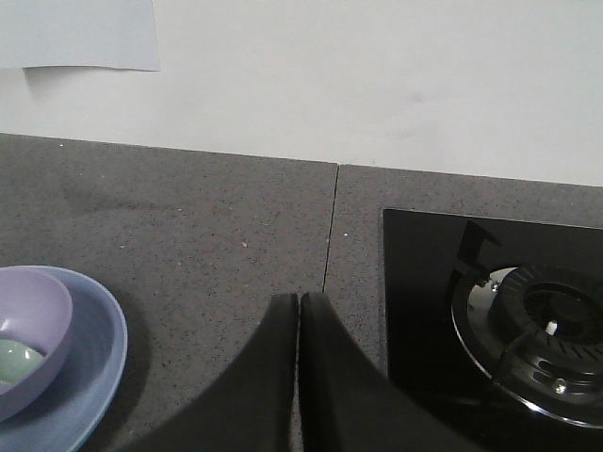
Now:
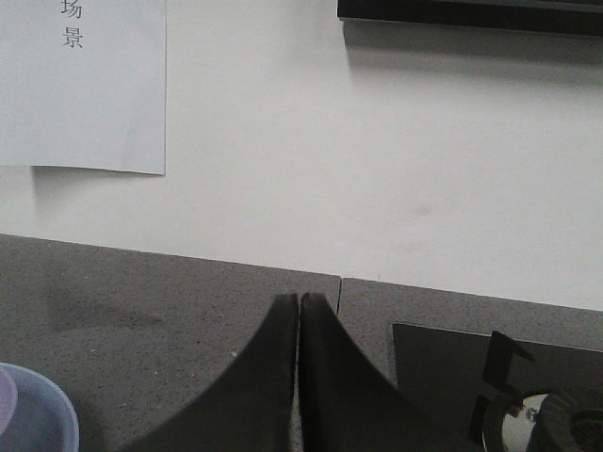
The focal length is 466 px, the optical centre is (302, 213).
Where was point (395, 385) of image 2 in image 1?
[382, 265]
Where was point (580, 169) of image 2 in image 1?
[574, 51]
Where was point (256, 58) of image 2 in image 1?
out of view
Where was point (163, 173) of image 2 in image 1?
[158, 69]
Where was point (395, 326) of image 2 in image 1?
[385, 211]
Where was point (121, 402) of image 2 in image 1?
[154, 290]
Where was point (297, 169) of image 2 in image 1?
[291, 61]
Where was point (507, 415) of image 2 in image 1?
[475, 286]
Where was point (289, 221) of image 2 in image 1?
[287, 114]
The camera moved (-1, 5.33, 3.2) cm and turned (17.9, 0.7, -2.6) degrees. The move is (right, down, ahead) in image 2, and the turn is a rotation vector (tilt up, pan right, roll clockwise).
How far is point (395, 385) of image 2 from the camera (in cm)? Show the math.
Same point in image 1: (382, 265)
Lens distortion: small
With the camera's turn undone = (382, 265) rotated by (-17.9, -0.7, 2.6) degrees = (377, 427)
Shift in y = 427 - 385 = 42 px
Pixels from centre = 427 - 213 = 214 px
Depth = (focal length · move down - pixels from centre · move ahead) / shift = (466 · 5.33 - 214 · 3.2) / 42 = (2483.78 - 684.8) / 42 = 1798.98 / 42 = 42.8 cm
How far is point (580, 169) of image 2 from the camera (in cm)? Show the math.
Same point in image 1: (574, 51)
Lens distortion: small
With the camera's turn undone = (574, 51) rotated by (-17.9, -0.7, 2.6) degrees = (556, 215)
Shift in y = 215 - 169 = 46 px
Pixels from centre = 215 - 213 = 2 px
Depth = (focal length · move down - pixels from centre · move ahead) / shift = (466 · 5.33 - 2 · 3.2) / 46 = (2483.78 - 6.4) / 46 = 2477.38 / 46 = 53.9 cm
